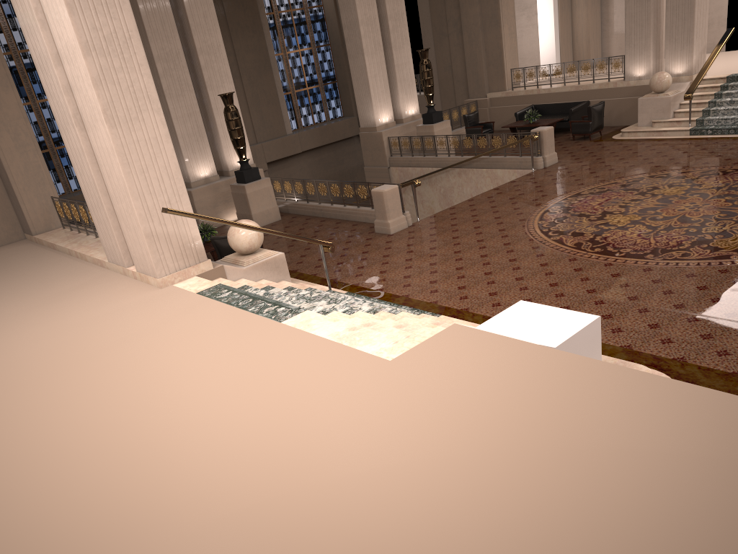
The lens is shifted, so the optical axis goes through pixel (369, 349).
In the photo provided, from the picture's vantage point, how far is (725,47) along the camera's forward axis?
19.7 m

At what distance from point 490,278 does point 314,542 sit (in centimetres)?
623

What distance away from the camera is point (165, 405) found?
5.01 metres

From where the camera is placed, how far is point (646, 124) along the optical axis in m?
15.6

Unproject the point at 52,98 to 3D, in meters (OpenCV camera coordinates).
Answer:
(-3.98, -3.16, 7.98)

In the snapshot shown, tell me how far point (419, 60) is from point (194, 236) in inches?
904

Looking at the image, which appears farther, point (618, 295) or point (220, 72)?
point (220, 72)

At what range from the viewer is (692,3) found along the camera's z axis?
14.8 metres

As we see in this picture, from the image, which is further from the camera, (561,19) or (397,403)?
(561,19)

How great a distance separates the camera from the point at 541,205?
11663 mm

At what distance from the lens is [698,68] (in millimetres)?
15530

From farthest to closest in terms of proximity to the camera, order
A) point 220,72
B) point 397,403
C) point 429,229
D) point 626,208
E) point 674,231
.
point 220,72 → point 429,229 → point 626,208 → point 674,231 → point 397,403

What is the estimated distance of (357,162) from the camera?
26.2 m

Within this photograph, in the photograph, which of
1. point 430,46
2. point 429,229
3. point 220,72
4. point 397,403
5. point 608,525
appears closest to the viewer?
point 608,525

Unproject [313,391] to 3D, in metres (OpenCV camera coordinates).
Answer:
(-0.41, 0.31, 4.77)

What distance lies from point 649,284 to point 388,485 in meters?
5.50

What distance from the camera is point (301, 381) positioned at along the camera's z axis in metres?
4.94

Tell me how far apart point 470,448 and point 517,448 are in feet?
0.89

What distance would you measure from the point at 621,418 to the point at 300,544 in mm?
2010

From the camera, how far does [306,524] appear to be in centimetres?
343

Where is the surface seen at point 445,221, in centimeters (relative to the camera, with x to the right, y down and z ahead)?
(143, -240, 1184)

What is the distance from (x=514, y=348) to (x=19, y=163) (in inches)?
418

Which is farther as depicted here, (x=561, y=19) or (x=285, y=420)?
(x=561, y=19)
